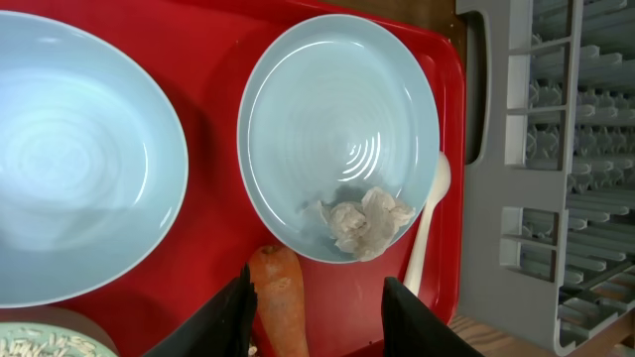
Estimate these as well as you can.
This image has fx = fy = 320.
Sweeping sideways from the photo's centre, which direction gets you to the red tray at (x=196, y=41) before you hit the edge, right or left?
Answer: Left.
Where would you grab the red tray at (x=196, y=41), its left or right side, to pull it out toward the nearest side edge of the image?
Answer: Left.
